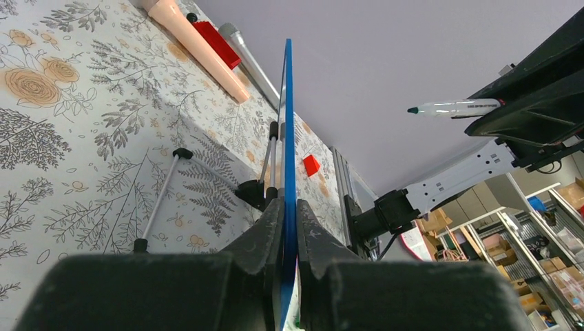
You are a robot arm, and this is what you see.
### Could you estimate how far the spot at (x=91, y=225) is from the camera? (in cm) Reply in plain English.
Along the camera's viewing axis, the spot at (x=91, y=225) is 23.5 cm out.

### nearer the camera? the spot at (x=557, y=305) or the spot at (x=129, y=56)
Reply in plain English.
Between the spot at (x=557, y=305) and the spot at (x=129, y=56), the one more in the foreground is the spot at (x=129, y=56).

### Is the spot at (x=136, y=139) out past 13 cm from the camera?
yes

